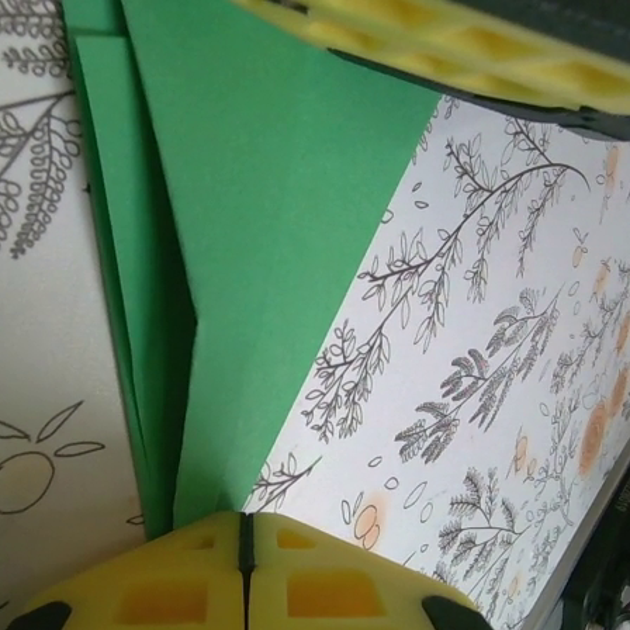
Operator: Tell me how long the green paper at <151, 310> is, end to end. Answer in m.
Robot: 0.059
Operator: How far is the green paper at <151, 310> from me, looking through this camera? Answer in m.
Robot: 0.075
